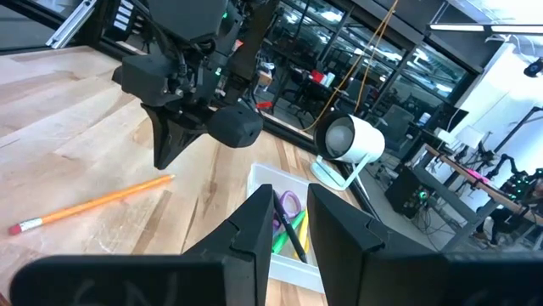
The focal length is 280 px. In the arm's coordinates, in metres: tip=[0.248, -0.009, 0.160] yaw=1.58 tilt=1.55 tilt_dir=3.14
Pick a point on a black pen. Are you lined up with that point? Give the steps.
Black pen: at (297, 241)
Where the gripper would land if it went straight down: below the image
Offset right in the image ≈ 0.106 m
Offset up in the image ≈ 0.203 m
Image right, in the arm's axes = (cos(yaw), sin(yaw)) = (cos(1.58), sin(1.58)) = (-0.009, 1.000)
Image up, in the arm's axes = (-sin(yaw), cos(yaw)) = (-1.000, -0.009)
Move = offset right × image right + offset up × image up = 0.106 × (-0.009, 1.000) + 0.203 × (-1.000, -0.009) = (-0.204, 0.104) m
Target = tip + move = (0.248, -0.009) + (-0.204, 0.104) = (0.044, 0.095) m
Distance to move = √((-0.204)² + 0.104²) = 0.229 m
Lined up (within 0.02 m)? 0.229 ≥ 0.02, so no
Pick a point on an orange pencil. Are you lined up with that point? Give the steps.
Orange pencil: at (35, 222)
Where the gripper would land if it went straight down: below the image
Offset right in the image ≈ -0.155 m
Offset up in the image ≈ 0.101 m
Image right, in the arm's axes = (cos(yaw), sin(yaw)) = (cos(1.58), sin(1.58)) = (-0.009, 1.000)
Image up, in the arm's axes = (-sin(yaw), cos(yaw)) = (-1.000, -0.009)
Move = offset right × image right + offset up × image up = -0.155 × (-0.009, 1.000) + 0.101 × (-1.000, -0.009) = (-0.100, -0.156) m
Target = tip + move = (0.248, -0.009) + (-0.100, -0.156) = (0.148, -0.165) m
Distance to move = √((-0.100)² + (-0.156)²) = 0.185 m
Lined up (within 0.02 m)? 0.185 ≥ 0.02, so no
